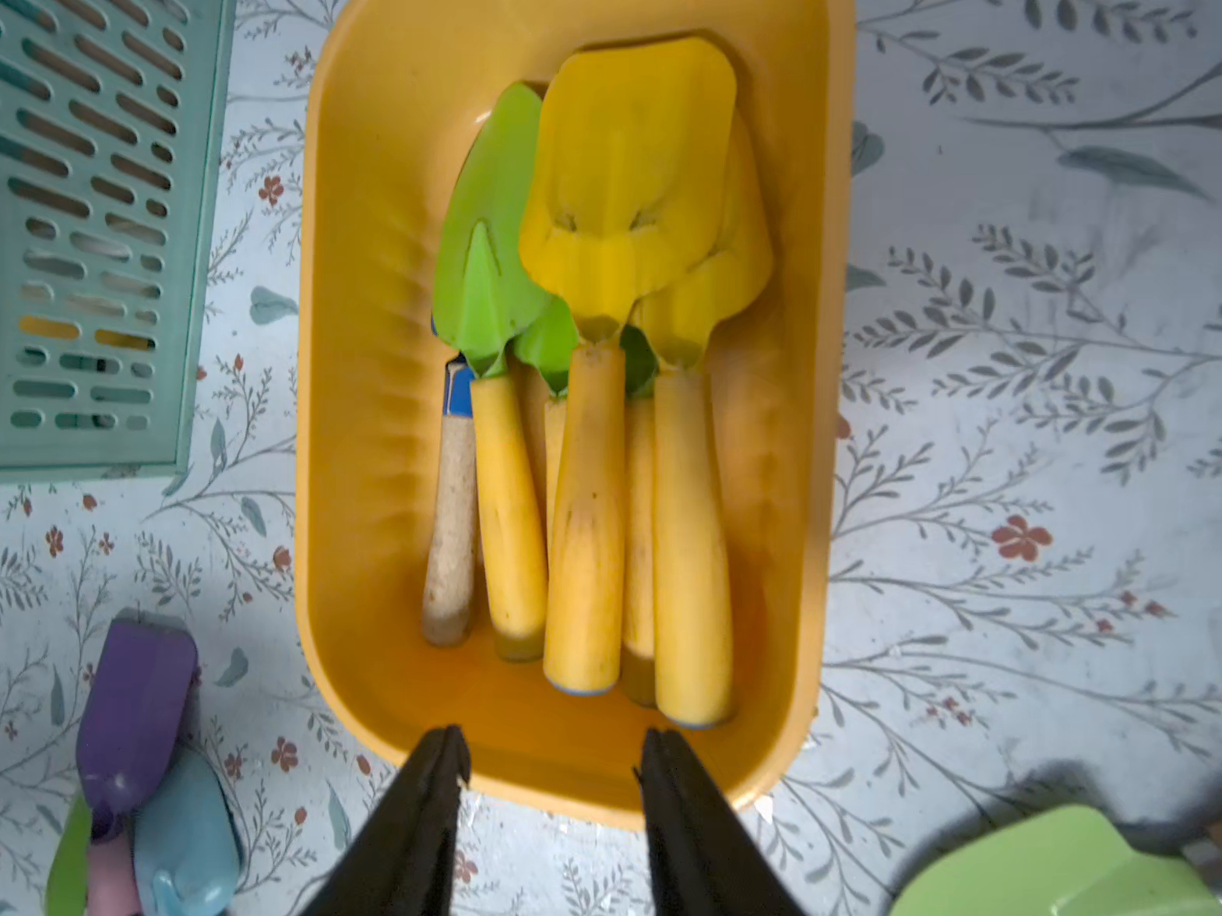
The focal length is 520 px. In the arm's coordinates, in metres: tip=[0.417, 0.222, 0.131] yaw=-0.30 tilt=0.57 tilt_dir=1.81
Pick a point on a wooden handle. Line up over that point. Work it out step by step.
Wooden handle: pixel (691, 572)
Where the gripper would land: (642, 618)
Error right in the image: about 0.018 m
Error up in the image: about 0.020 m
Image right, in the arm's axes = (cos(yaw), sin(yaw)) = (cos(-0.30), sin(-0.30)) = (0.955, -0.296)
Image up, in the arm's axes = (-sin(yaw), cos(yaw)) = (0.296, 0.955)
Move = error right * image right + error up * image up = 0.018 * (0.955, -0.296) + 0.020 * (0.296, 0.955) = (0.023, 0.014) m
Goal = tip + move = (0.417, 0.222) + (0.023, 0.014) = (0.440, 0.236) m
Length of the move = sqrt(0.023^2 + 0.014^2) = 0.027 m
Lined up already (within 0.02 m)? 0.027 >= 0.02, so no
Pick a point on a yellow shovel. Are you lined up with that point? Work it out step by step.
Yellow shovel: pixel (634, 125)
Where the gripper would land: (642, 618)
Error right in the image: about 0.000 m
Error up in the image: about 0.150 m
Image right, in the arm's axes = (cos(yaw), sin(yaw)) = (cos(-0.30), sin(-0.30)) = (0.955, -0.296)
Image up, in the arm's axes = (-sin(yaw), cos(yaw)) = (0.296, 0.955)
Move = error right * image right + error up * image up = 0.000 * (0.955, -0.296) + 0.150 * (0.296, 0.955) = (0.044, 0.143) m
Goal = tip + move = (0.417, 0.222) + (0.044, 0.143) = (0.461, 0.365) m
Length of the move = sqrt(0.044^2 + 0.143^2) = 0.150 m
Lined up (within 0.02 m)? 0.150 >= 0.02, so no
